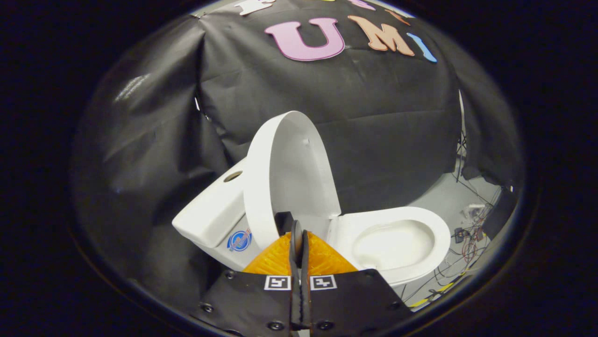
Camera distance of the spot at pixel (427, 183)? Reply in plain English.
The spot at pixel (427, 183) sits 73.5 cm from the camera.
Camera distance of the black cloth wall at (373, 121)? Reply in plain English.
The black cloth wall at (373, 121) sits 56.1 cm from the camera.
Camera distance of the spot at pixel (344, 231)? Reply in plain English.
The spot at pixel (344, 231) sits 42.2 cm from the camera.
